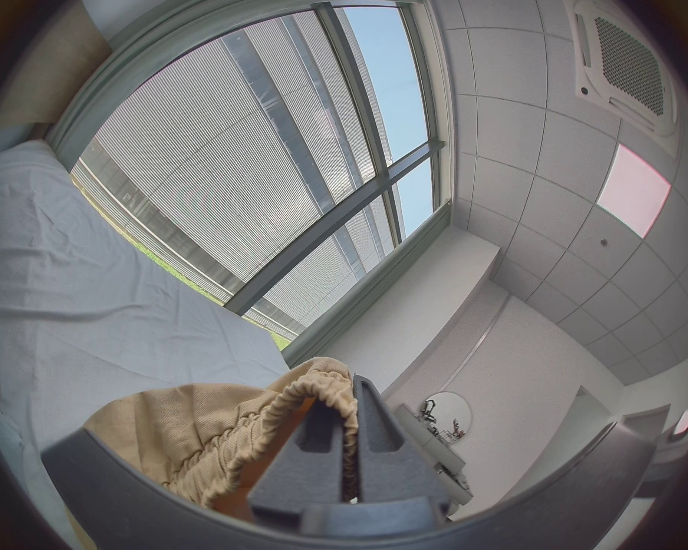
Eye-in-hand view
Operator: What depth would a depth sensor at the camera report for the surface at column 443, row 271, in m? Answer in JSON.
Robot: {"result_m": 2.15}
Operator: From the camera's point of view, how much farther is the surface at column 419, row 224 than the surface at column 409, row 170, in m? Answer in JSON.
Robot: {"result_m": 0.67}
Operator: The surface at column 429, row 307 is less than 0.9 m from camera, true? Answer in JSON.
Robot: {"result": false}
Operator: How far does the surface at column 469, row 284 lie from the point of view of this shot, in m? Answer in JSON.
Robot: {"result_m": 1.94}
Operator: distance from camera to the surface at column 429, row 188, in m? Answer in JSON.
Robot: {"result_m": 2.12}
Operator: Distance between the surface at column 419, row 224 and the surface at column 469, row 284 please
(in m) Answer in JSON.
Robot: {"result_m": 0.96}
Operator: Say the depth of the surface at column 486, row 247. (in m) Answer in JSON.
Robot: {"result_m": 2.09}
